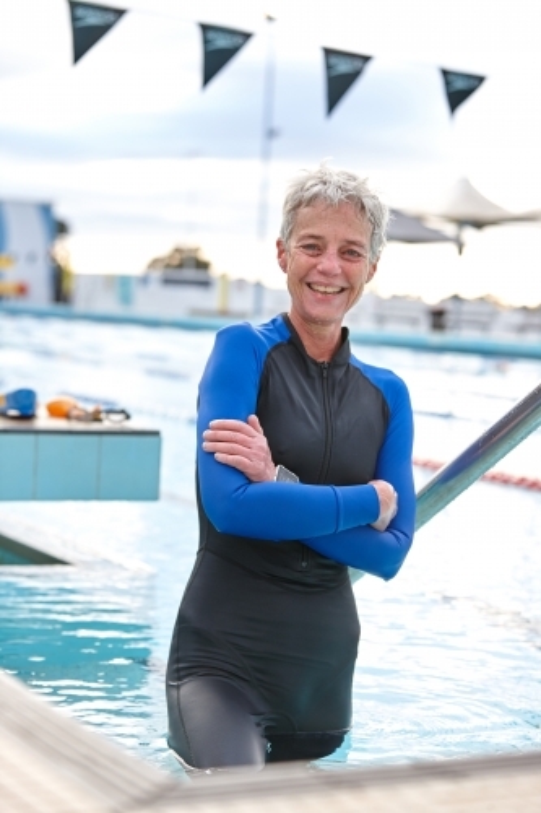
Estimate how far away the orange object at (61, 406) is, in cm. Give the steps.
Opposite edges: (45, 405), (77, 405)
Real size ≈ 12.6 cm
Size in pixels = 77 - 45 = 32 px
Focal length ≈ 1320 px
Depth = focal length · real size / size in pixels = 1320 · 12.6 / 32 = 519.8 cm
